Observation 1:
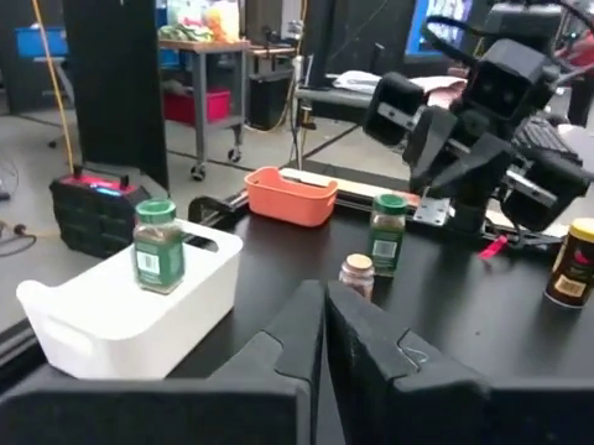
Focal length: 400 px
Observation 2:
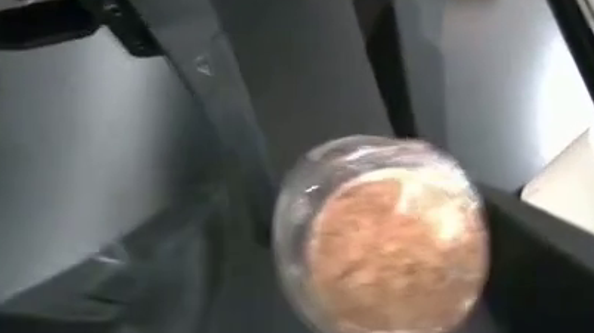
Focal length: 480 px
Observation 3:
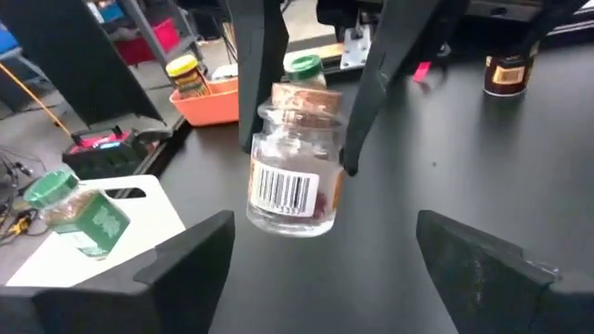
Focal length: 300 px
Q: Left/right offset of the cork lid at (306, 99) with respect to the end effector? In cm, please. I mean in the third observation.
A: left 0.8 cm
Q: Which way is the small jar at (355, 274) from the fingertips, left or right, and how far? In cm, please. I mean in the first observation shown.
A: right 6.9 cm
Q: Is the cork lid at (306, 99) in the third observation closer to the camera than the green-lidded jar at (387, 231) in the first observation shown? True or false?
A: true
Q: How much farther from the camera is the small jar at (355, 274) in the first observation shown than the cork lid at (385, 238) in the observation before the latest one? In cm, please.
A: 38.5 cm
